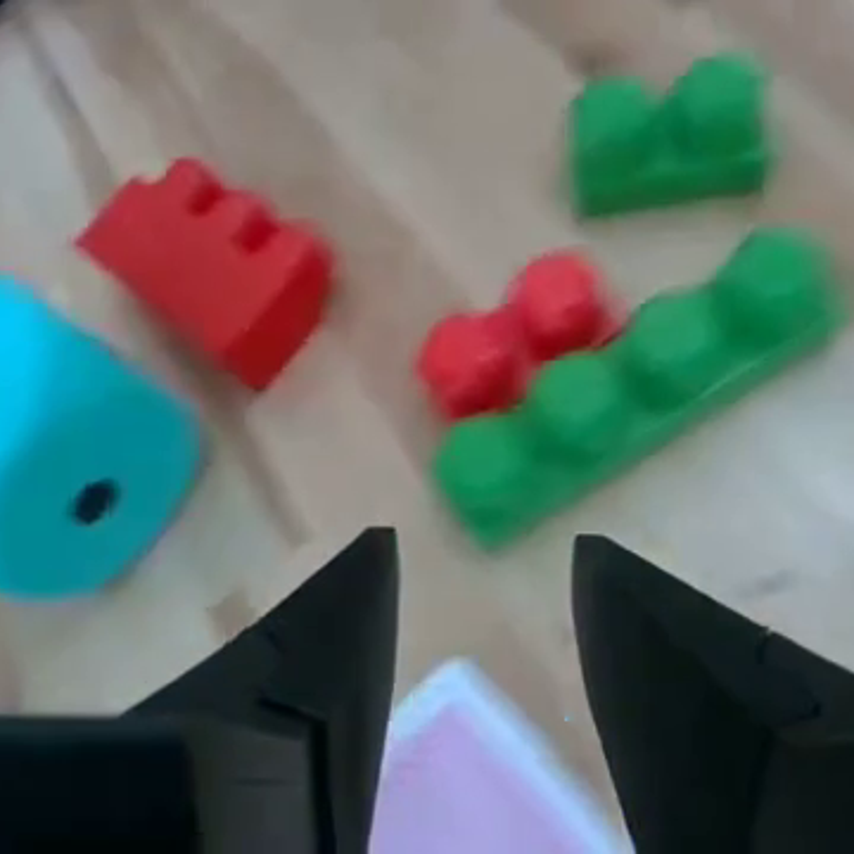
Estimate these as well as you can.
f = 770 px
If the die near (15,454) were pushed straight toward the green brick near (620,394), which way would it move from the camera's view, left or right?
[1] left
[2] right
2
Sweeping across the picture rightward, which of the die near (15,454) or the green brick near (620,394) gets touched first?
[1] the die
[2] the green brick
1
